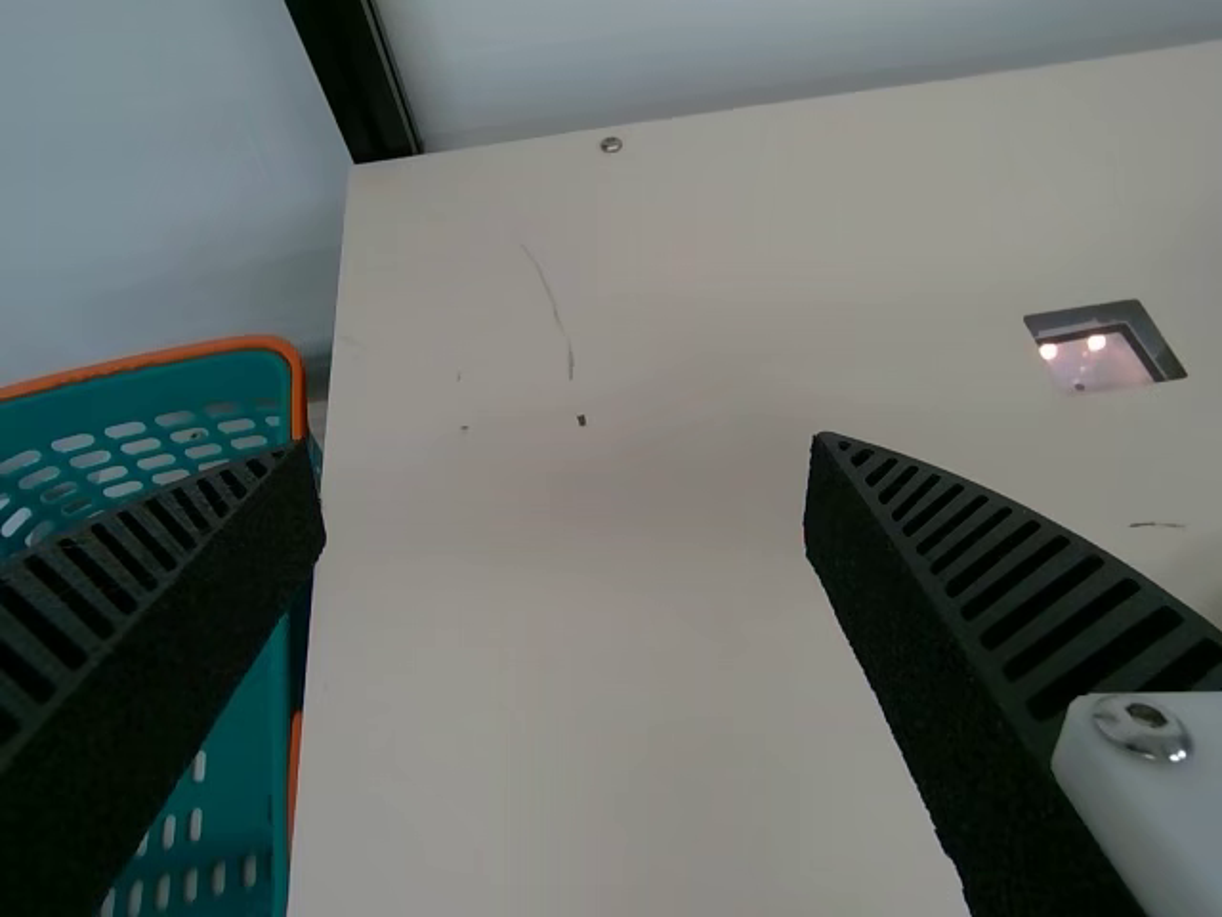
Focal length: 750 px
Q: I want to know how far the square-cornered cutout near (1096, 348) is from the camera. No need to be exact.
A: ~37 centimeters
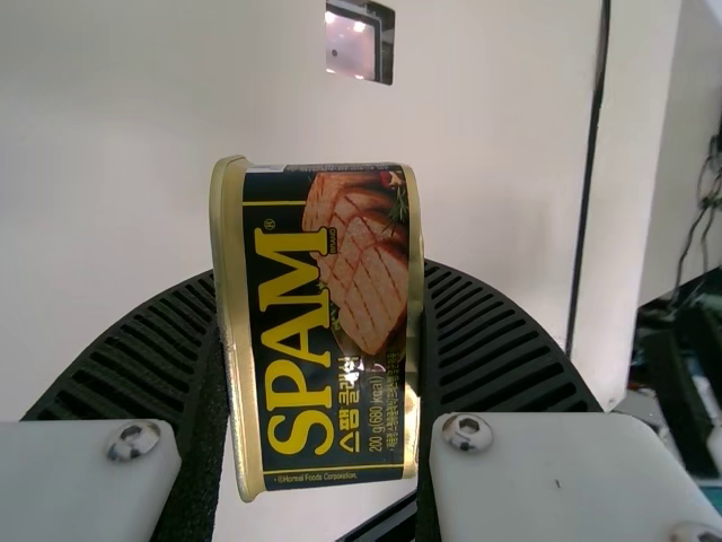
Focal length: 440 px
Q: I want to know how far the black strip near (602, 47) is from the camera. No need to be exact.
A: ~55 centimeters
